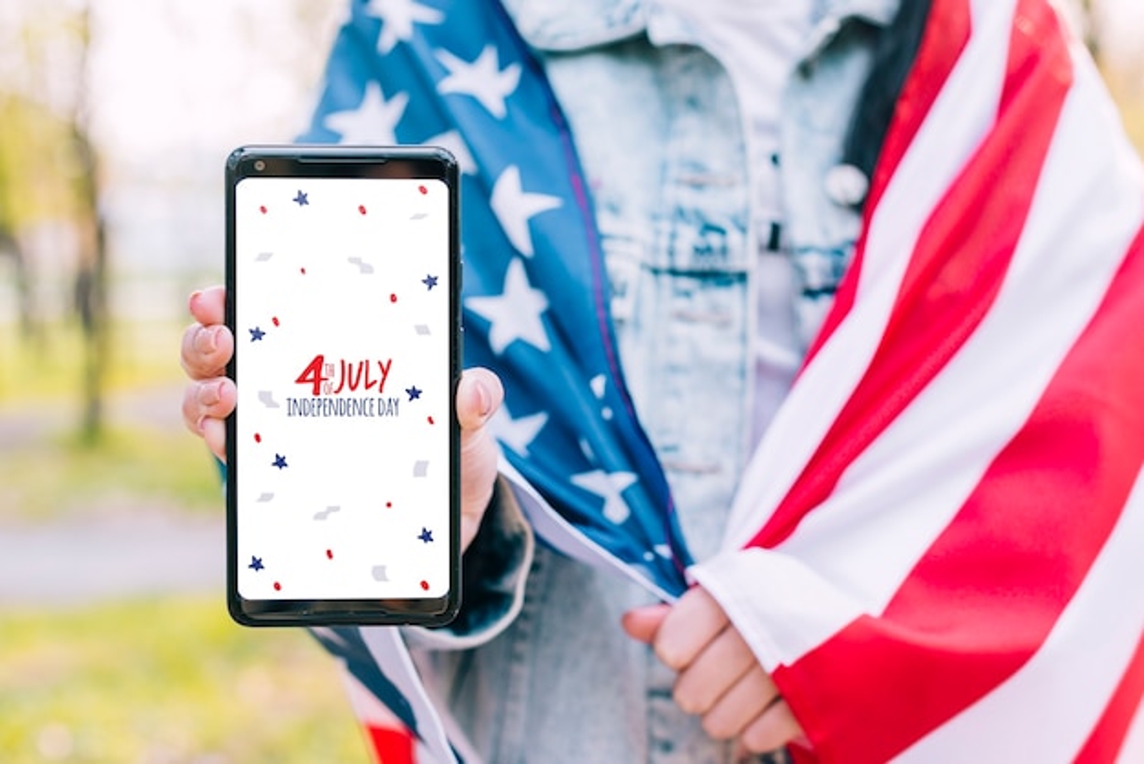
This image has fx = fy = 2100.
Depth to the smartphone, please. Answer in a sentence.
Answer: The distance between the lens and the smartphone is 694mm.
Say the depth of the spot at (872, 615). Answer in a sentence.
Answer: From where the picture was taken, the spot at (872, 615) is about 707mm away.
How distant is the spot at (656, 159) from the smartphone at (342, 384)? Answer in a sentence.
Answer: From the smartphone at (342, 384) to the spot at (656, 159) it is 166mm.
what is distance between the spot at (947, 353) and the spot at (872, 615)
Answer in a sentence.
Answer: As the crow flies, the spot at (947, 353) to the spot at (872, 615) is 98mm.
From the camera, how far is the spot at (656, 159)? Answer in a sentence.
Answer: Measured from the camera, the spot at (656, 159) is 789mm away.
